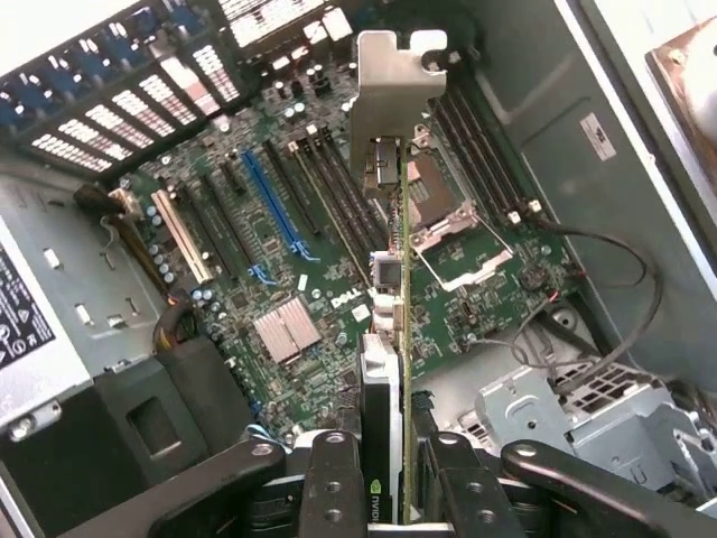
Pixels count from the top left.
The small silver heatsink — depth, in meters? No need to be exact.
0.38 m
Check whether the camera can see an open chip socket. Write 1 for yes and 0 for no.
1
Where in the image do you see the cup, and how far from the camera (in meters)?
Can't see any cup
